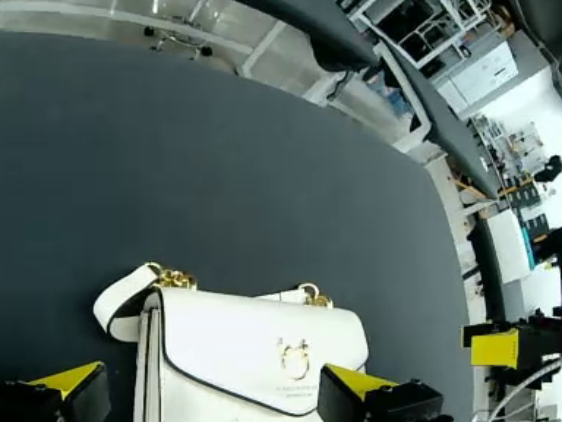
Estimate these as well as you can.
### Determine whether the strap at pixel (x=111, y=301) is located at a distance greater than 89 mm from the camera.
Yes

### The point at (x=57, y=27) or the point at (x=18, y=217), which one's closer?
point at (x=18, y=217)

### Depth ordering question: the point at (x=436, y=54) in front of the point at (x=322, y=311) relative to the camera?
No

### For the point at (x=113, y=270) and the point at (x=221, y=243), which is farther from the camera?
point at (x=221, y=243)

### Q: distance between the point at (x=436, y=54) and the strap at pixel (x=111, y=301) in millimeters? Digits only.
4764

